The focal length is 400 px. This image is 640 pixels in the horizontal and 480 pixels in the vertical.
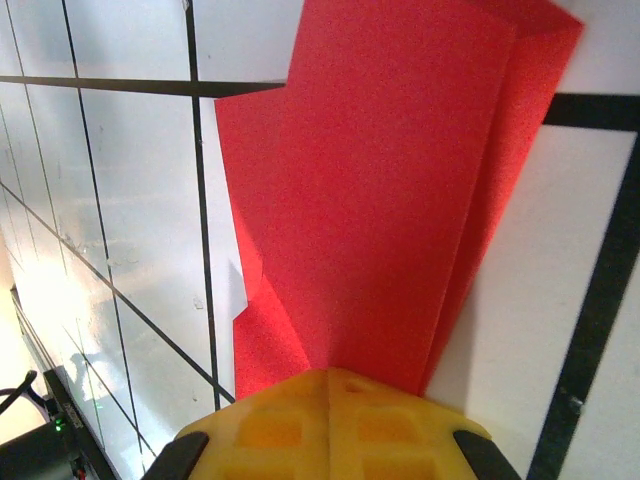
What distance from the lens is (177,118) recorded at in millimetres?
116

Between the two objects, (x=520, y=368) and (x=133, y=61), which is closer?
(x=520, y=368)

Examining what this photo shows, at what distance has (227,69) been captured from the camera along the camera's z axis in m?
0.094

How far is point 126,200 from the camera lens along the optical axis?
0.531 ft

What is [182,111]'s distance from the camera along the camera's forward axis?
11.3 centimetres

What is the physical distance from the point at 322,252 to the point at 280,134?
2.6 cm

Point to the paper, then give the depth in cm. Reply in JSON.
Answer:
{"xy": [380, 200], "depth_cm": 6.9}

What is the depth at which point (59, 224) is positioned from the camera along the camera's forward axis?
259mm

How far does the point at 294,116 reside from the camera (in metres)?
0.079

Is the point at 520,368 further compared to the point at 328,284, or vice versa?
the point at 328,284

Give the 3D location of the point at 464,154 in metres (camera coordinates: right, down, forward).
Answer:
(0.021, -0.013, 0.057)

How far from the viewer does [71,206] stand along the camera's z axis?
0.226 m

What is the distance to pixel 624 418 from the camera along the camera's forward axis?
0.052 metres

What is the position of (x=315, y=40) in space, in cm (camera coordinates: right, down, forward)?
(-0.1, -3.7, 7.1)

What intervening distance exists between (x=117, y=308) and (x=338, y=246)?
0.577ft

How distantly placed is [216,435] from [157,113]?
10.1 cm

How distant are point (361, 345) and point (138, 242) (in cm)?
11.9
